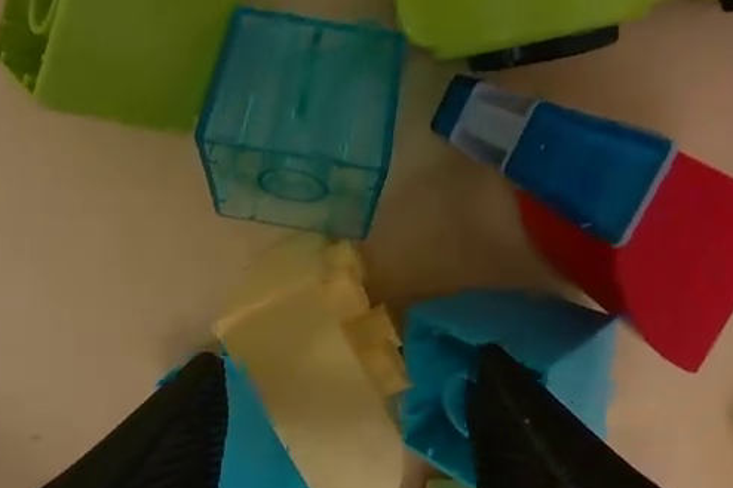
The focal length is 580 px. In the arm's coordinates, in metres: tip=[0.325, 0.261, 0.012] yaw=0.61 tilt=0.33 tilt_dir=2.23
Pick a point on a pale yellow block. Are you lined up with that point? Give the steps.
Pale yellow block: at (318, 396)
Going straight down, the gripper lands at: (350, 364)
Error right in the image ≈ -0.005 m
Error up in the image ≈ -0.006 m
Image right, in the arm's axes = (cos(yaw), sin(yaw)) = (cos(0.61), sin(0.61)) = (0.820, 0.573)
Image up, in the arm's axes = (-sin(yaw), cos(yaw)) = (-0.573, 0.820)
Move = error right × image right + error up × image up = -0.005 × (0.820, 0.573) + (-0.006) × (-0.573, 0.820) = (-0.001, -0.008) m
New position = tip + move = (0.325, 0.261) + (-0.001, -0.008) = (0.324, 0.253) m
Distance to move = √((-0.001)² + (-0.008)²) = 0.008 m
Lined up (within 0.02 m)? 0.008 < 0.02, so yes
